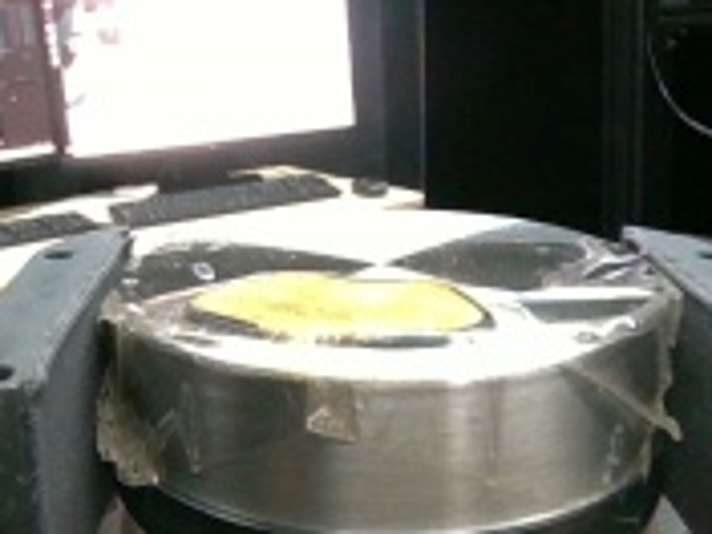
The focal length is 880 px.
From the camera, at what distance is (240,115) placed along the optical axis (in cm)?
202.4

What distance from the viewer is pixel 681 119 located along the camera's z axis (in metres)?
1.375

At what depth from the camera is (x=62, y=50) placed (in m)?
1.853

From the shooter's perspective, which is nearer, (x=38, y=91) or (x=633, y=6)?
(x=633, y=6)

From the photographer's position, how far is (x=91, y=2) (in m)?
1.855

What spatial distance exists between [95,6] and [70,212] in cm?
45.9

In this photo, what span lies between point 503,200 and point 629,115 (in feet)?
1.107

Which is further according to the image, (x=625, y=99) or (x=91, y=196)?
(x=91, y=196)

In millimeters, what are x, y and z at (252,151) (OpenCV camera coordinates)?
(-262, -290, 2190)

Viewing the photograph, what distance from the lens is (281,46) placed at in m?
2.017

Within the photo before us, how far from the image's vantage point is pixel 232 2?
1.958 m

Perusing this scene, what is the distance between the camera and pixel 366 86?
95.50 inches

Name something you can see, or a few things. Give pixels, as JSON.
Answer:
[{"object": "jar", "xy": [382, 426]}]

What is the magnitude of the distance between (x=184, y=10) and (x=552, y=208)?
94.6 centimetres

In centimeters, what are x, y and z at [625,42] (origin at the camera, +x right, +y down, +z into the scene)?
(39.1, -33.0, 131.2)

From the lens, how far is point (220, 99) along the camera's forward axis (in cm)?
199.8

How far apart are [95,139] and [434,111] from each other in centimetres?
75.6
